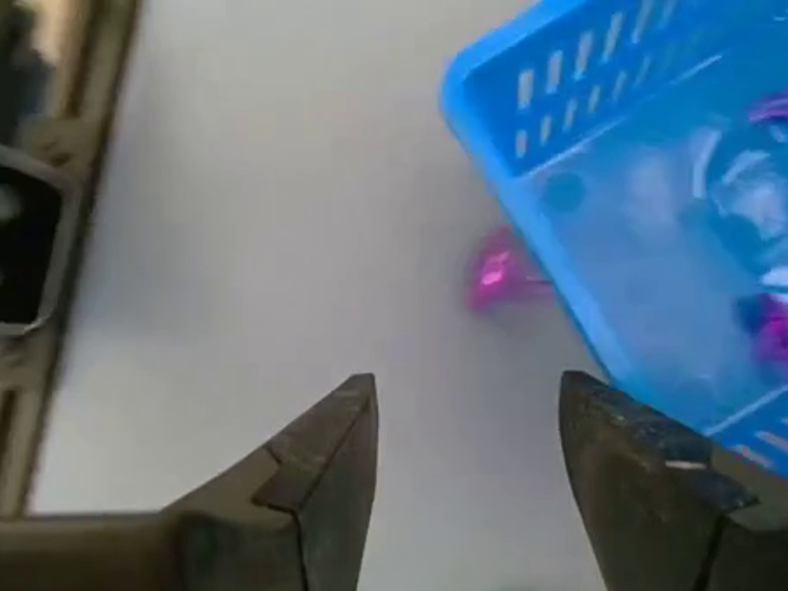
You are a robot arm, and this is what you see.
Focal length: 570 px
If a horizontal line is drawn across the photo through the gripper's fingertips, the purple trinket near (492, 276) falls above it.
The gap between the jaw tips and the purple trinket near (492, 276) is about 56 mm.
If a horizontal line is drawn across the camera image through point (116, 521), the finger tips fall above it.
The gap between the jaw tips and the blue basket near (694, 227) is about 87 mm.
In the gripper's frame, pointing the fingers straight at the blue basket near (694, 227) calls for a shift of 65 mm right and 24 mm up.
